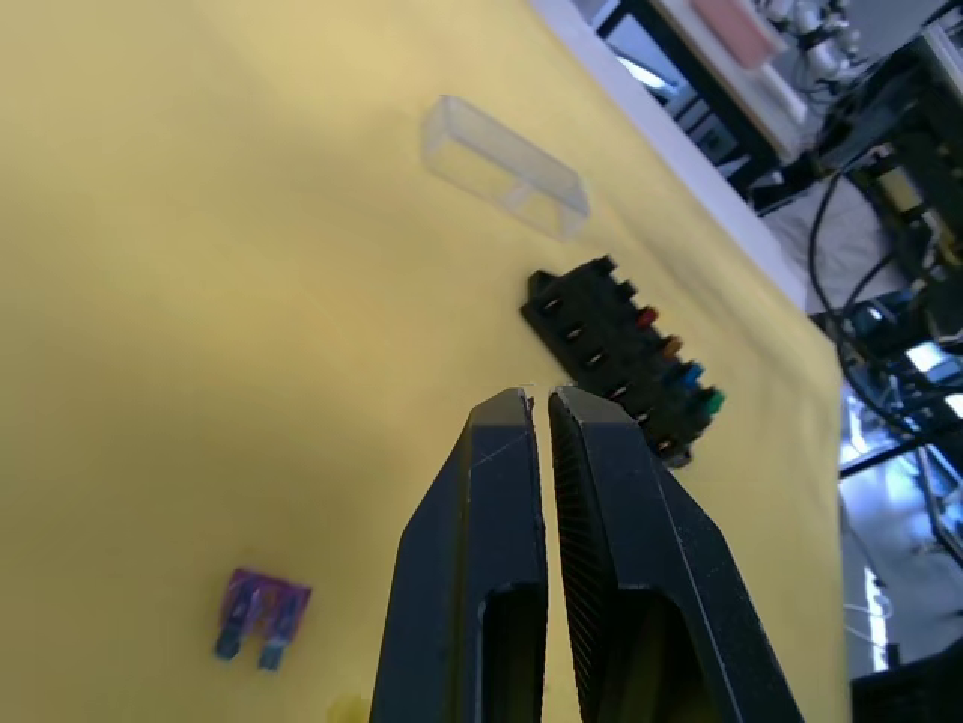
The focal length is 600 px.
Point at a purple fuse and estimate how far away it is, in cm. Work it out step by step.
Pixel: (265, 613)
Edge pixels: (221, 610), (295, 631)
Size in pixels = sqrt((295 - 221)**2 + (631 - 610)**2) = 77 px
Real size ~ 1.7 cm
Depth = focal length * real size / size in pixels = 600 * 1.7 / 77 = 13.2 cm
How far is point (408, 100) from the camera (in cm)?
30.9
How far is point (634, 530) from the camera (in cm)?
6.3
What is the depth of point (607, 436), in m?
0.075
